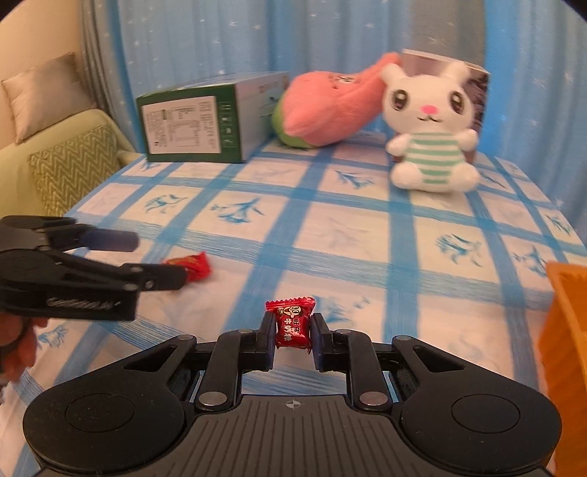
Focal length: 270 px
estimated 3D distance, the spot at pixel (461, 112) to the spot at pixel (314, 139):
23.0 centimeters
far object the spot at pixel (467, 199) vs the spot at pixel (486, 133):
The spot at pixel (486, 133)
the spot at pixel (461, 112) depth (from camera):
26.1 centimeters
the spot at pixel (314, 139)/the spot at pixel (242, 288) farther from lens:
The spot at pixel (314, 139)
estimated depth of the spot at pixel (433, 240):
26.4 centimeters
estimated depth of the spot at pixel (256, 374):
17.5 centimeters
